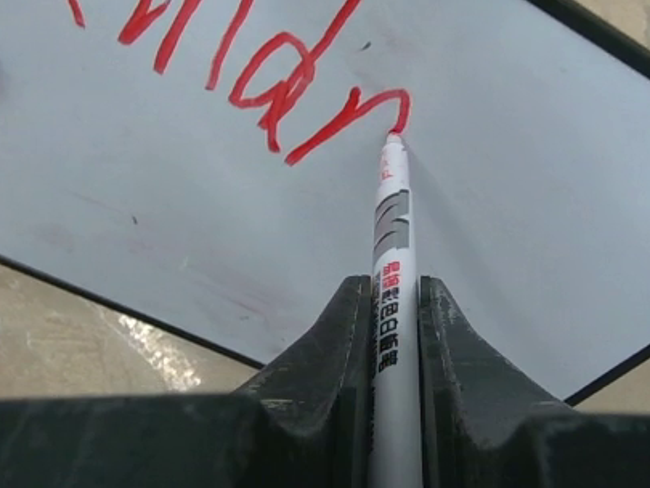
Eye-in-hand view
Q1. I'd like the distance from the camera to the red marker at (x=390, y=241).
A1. 5.7in

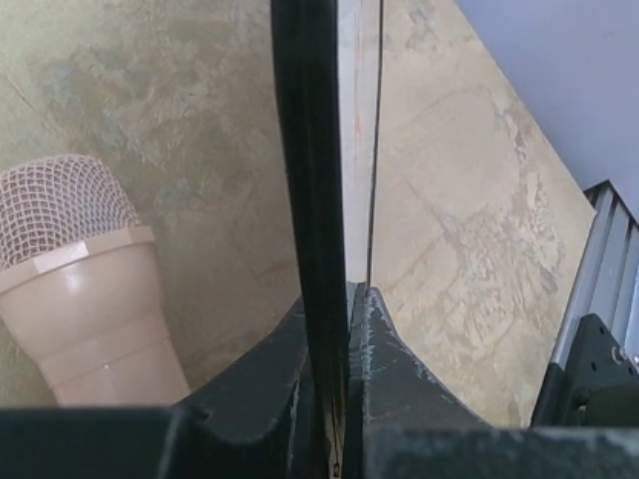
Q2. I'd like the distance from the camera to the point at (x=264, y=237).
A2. 10.8in

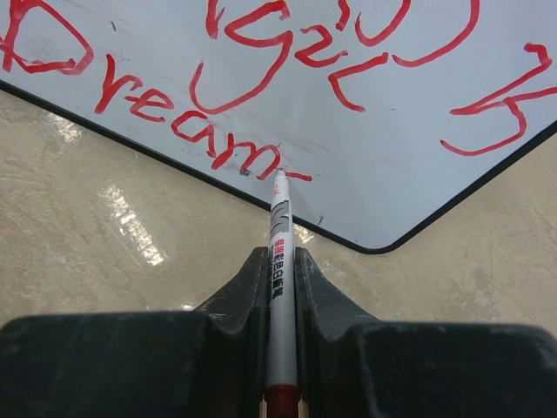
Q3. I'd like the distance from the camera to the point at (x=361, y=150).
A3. 8.0in

